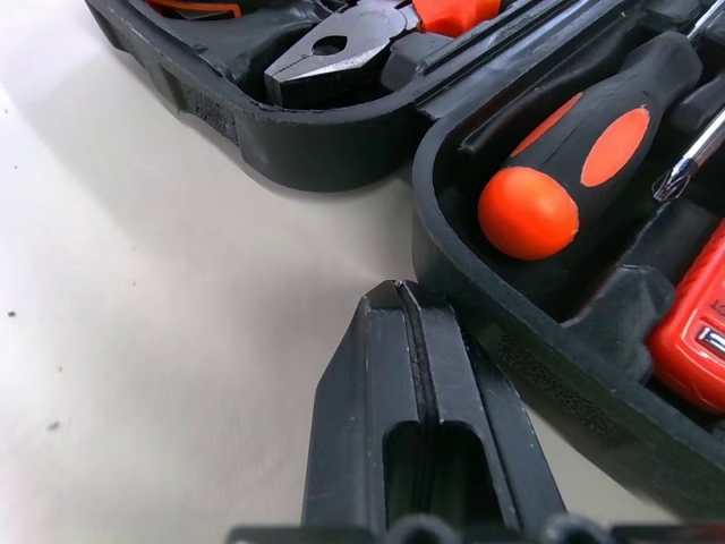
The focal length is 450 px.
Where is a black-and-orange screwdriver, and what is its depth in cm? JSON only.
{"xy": [560, 180], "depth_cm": 9.2}
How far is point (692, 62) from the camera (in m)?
0.12
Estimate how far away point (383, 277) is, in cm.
10.7
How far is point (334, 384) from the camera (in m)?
0.07
